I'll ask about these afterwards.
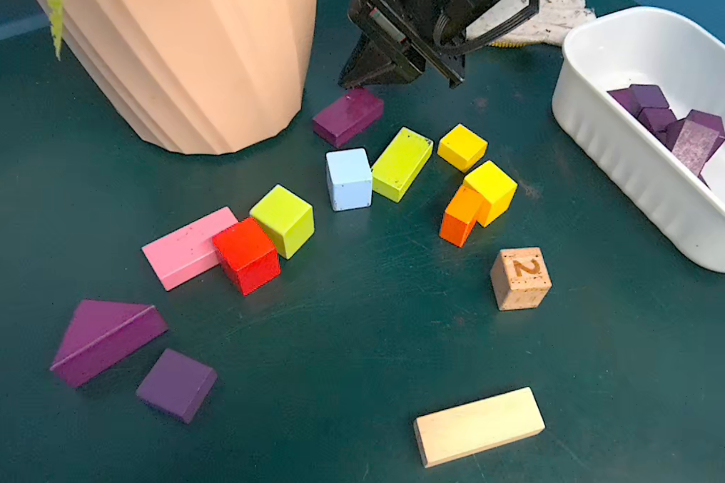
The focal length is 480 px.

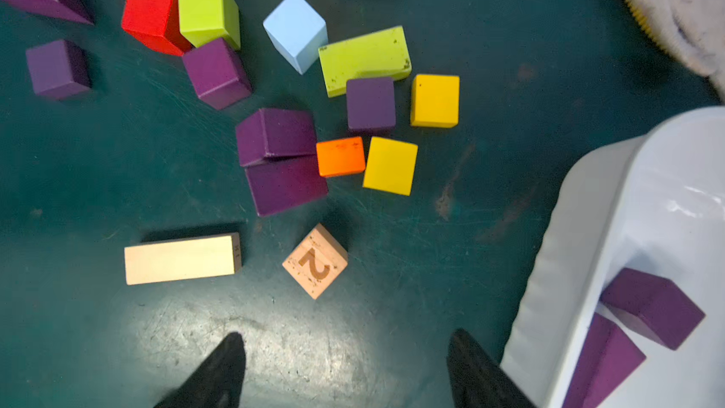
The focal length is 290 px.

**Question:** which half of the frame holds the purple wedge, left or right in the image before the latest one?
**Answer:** left

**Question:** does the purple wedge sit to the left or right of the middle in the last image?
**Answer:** right

